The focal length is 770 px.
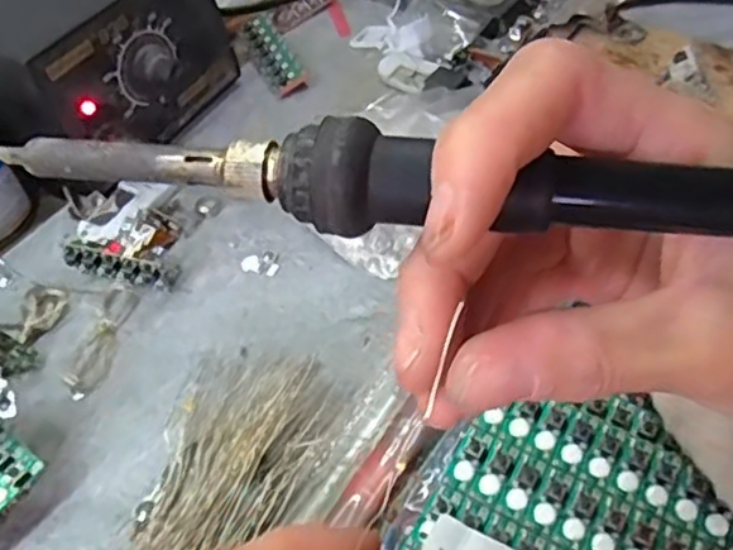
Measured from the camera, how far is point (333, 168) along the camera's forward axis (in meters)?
0.14

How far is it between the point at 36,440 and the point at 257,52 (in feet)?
0.81

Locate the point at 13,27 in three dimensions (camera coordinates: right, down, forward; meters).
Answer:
(-0.154, -0.111, 0.347)

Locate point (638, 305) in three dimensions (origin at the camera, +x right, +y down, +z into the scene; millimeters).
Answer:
(53, 6, 146)

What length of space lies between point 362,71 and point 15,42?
18.2 cm

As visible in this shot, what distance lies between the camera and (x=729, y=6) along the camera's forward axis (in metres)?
0.46

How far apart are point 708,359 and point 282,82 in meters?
0.34

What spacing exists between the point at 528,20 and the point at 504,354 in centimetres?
36.1

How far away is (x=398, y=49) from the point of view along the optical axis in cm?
43.7

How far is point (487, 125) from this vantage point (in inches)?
5.10

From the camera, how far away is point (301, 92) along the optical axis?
0.43 m

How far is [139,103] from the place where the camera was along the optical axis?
390 mm

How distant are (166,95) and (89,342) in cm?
13.9

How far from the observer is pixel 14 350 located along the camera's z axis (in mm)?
329

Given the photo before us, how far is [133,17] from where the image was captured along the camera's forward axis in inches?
14.53

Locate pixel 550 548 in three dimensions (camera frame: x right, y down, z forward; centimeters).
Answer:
(5.6, 8.1, 23.6)

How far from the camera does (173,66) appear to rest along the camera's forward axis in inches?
14.88
